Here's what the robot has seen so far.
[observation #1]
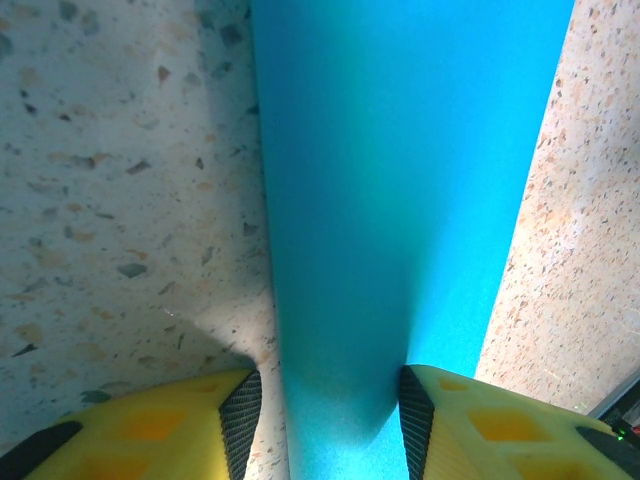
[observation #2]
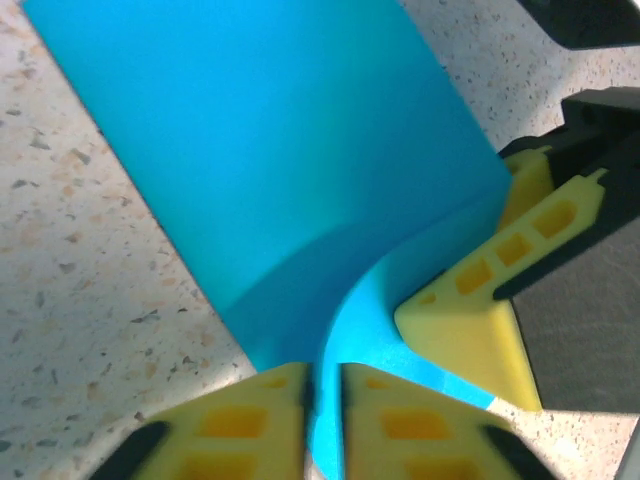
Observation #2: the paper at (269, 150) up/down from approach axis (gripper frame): Up: 43 millimeters.
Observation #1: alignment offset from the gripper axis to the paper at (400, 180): Right: 14 millimeters and up: 49 millimeters.
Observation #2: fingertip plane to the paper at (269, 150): 51 millimeters.
